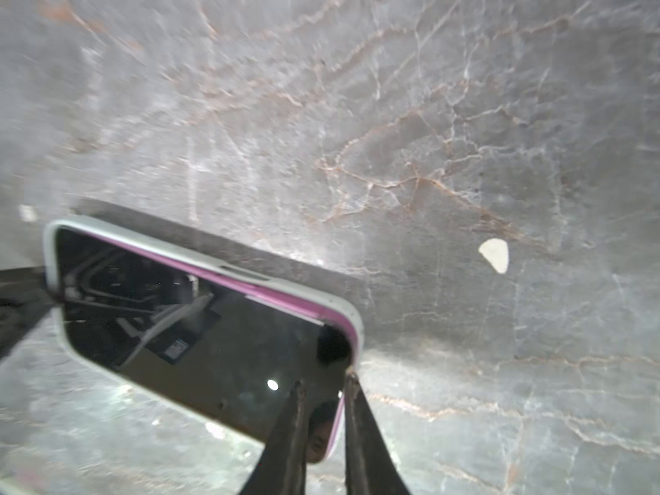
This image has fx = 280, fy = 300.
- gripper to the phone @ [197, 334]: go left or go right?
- Looks like left.
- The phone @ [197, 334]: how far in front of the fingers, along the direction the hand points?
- The phone @ [197, 334] is 3.4 cm ahead.
